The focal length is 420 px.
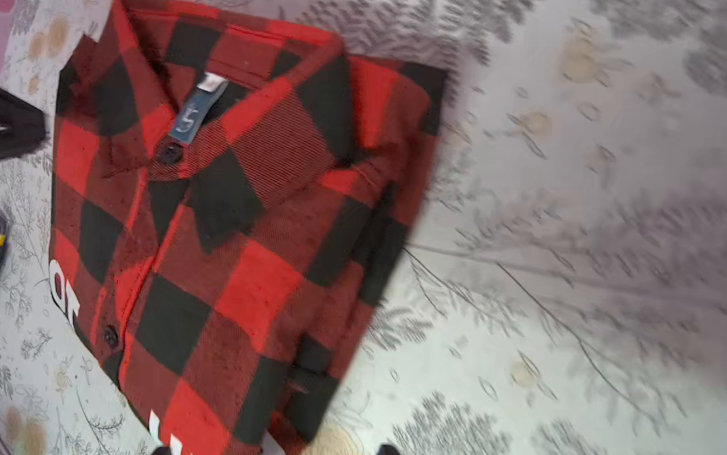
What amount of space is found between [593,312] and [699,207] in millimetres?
47

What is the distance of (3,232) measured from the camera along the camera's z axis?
1.177 ft

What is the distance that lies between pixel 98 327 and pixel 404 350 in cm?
17.0

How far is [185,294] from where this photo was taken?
19.2 centimetres

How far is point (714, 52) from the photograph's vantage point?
0.581 feet

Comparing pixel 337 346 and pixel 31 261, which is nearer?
pixel 337 346

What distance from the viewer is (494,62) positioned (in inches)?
8.06

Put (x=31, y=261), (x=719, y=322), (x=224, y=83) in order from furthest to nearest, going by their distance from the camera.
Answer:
1. (x=31, y=261)
2. (x=224, y=83)
3. (x=719, y=322)

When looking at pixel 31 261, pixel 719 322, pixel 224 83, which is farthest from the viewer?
pixel 31 261

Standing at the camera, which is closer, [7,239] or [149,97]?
[149,97]

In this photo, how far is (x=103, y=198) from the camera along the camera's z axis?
21.3 cm

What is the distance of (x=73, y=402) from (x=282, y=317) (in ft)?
0.82

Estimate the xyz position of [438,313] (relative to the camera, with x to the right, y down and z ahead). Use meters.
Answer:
(0.031, 0.036, 0.201)

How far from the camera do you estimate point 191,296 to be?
0.19 meters

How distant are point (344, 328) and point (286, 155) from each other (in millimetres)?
79

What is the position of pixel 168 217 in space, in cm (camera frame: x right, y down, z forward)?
(-9.9, -0.5, 19.8)

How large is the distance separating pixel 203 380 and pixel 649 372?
0.17 m

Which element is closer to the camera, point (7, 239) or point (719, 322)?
point (719, 322)

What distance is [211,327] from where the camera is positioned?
0.614 ft

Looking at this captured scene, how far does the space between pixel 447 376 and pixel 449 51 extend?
0.461 feet

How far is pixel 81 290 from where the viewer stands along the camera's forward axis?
230 millimetres

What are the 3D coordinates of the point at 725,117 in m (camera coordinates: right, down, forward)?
(0.121, -0.035, 0.174)

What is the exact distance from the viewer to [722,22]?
0.582 feet
